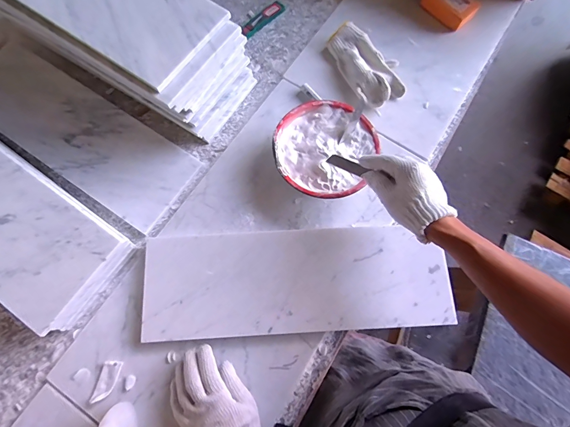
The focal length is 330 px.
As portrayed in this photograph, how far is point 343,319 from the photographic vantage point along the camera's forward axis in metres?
0.480

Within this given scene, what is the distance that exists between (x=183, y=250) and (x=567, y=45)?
175.9 cm

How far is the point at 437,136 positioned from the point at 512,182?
40.03 inches

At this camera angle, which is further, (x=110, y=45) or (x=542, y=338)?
(x=110, y=45)

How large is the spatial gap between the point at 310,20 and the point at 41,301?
67.7 centimetres

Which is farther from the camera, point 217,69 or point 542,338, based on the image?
point 217,69

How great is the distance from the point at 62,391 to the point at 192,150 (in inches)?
16.15

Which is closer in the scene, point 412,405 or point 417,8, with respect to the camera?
point 412,405

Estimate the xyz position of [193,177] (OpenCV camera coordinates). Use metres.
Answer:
(-0.157, -0.061, 0.561)

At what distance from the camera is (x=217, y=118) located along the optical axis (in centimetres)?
57.1

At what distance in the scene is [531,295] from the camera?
13.52 inches

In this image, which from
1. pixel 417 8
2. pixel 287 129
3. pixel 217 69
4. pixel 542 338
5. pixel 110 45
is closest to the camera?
pixel 542 338

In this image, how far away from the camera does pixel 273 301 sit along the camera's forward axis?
0.482 meters

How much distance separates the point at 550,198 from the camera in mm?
1340

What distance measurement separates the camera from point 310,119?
0.552 m

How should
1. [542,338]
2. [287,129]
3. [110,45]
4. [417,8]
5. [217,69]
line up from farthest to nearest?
1. [417,8]
2. [287,129]
3. [217,69]
4. [110,45]
5. [542,338]

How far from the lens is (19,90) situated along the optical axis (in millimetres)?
600

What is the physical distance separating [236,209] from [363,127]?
0.248m

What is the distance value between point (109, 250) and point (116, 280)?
8.8cm

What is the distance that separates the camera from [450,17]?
2.063 feet

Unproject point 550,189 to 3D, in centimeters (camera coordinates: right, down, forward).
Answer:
(102.5, -9.4, 126.6)

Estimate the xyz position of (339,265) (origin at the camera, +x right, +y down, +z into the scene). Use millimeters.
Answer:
(84, 81, 505)

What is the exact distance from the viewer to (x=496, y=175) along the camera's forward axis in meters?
1.372
